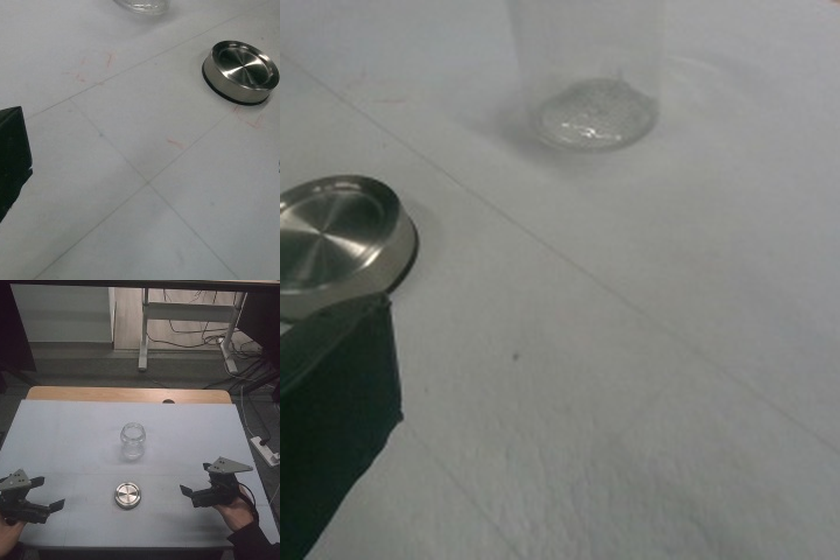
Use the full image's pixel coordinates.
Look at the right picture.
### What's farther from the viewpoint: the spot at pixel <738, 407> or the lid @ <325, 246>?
The lid @ <325, 246>

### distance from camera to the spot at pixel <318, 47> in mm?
377 mm

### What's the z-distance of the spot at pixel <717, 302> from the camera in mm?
203 mm

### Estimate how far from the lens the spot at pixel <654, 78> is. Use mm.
265 mm

